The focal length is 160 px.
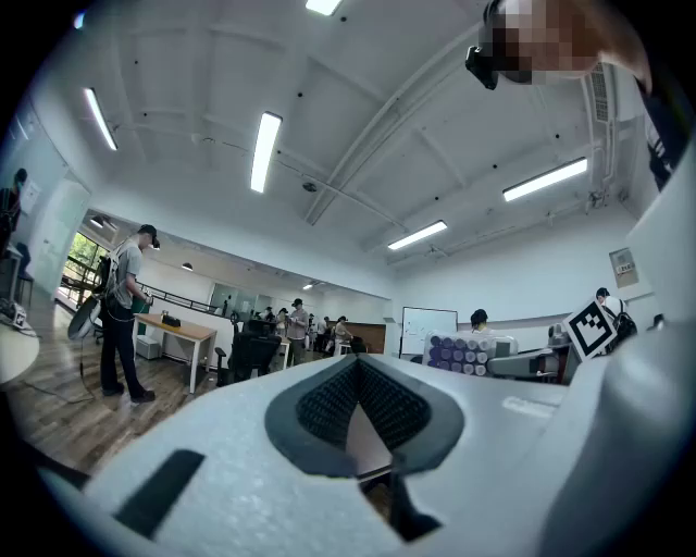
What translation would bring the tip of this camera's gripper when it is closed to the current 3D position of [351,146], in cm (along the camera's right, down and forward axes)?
(-1.6, -180.7, 175.7)

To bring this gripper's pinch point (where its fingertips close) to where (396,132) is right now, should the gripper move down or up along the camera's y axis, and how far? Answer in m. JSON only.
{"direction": "up", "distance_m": 1.785}

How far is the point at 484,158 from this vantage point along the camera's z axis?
5.396ft

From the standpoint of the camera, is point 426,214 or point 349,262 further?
point 349,262

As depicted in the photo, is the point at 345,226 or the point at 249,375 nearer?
the point at 249,375

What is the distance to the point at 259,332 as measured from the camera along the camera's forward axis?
1.42 meters

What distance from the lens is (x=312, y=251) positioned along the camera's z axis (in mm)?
3608

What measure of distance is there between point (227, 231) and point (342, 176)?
2403 mm

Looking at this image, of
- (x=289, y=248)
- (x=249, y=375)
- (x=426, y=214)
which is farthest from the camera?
(x=289, y=248)

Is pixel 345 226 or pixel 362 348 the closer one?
pixel 362 348

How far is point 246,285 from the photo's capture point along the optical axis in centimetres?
508.5

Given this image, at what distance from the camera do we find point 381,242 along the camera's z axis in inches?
153.59

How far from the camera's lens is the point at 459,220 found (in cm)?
281.1

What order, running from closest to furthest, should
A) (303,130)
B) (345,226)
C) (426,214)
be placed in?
(303,130), (426,214), (345,226)

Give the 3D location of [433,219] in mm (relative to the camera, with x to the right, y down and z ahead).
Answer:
(1595, -1135, 2953)

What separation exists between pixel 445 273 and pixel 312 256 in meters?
3.14

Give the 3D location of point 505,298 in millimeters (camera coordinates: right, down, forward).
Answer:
(2868, 414, 2415)

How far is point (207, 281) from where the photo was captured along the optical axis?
513.3 cm

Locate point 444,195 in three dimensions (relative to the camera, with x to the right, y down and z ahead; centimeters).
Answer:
(159.8, -142.1, 247.5)

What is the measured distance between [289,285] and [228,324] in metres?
3.51

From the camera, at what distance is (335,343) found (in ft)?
15.56

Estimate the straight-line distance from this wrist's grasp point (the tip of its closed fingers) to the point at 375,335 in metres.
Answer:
5.23

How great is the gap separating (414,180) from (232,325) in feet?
12.79

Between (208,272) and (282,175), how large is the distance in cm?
481.6

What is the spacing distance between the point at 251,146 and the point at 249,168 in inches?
21.39

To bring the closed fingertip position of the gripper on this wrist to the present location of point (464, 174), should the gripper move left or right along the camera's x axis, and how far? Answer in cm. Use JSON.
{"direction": "right", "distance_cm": 172.3}

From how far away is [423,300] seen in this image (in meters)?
3.91
